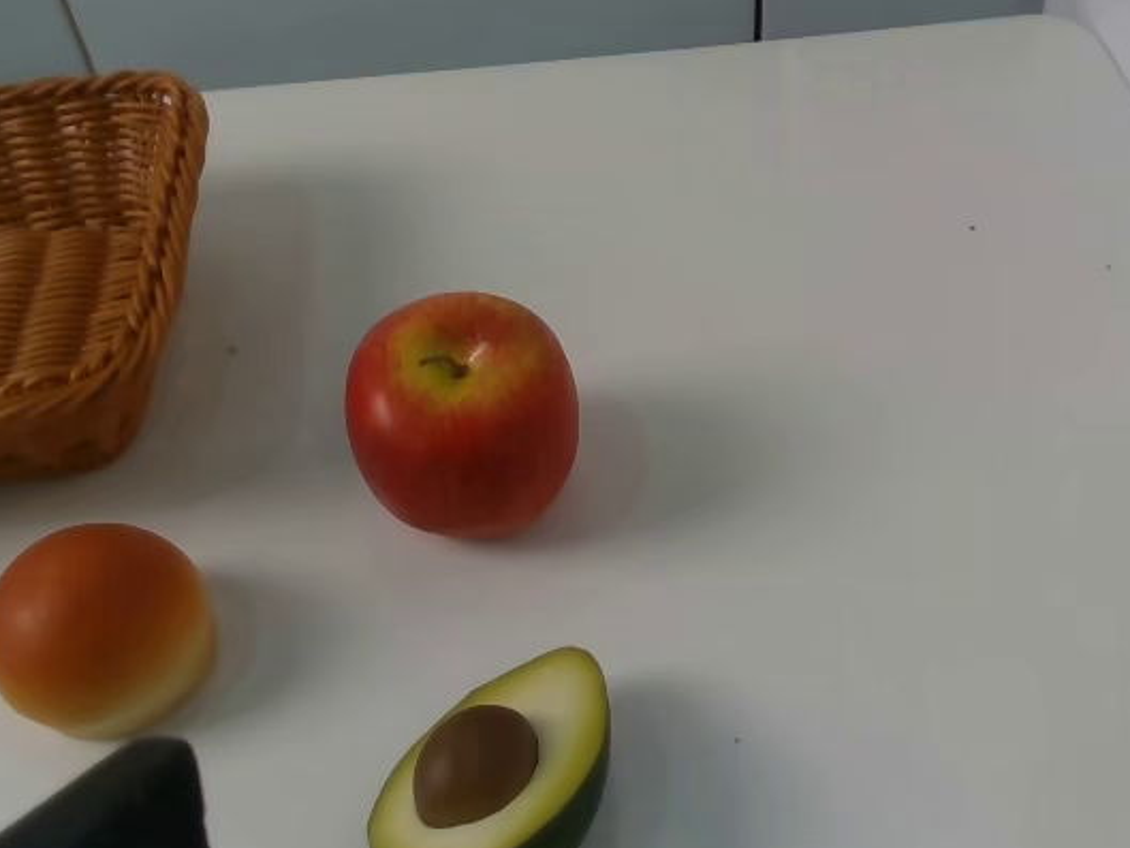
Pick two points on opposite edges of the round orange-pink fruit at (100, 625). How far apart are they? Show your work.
Real span ≈ 6.7 cm
Edge pixels: (100, 524), (100, 740)
Span in pixels = 740 − 524 = 216 px
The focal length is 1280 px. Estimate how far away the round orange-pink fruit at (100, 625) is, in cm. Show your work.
Depth = focal length × real span ÷ span in pixels = 1280 × 6.7 ÷ 216 = 39.7 cm
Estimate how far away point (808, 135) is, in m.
0.618
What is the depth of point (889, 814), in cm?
39.2
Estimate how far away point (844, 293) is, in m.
0.544
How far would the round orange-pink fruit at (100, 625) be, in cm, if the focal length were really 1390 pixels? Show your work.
Depth = focal length × real span ÷ span in pixels = 1390 × 6.7 ÷ 216 = 43.1 cm
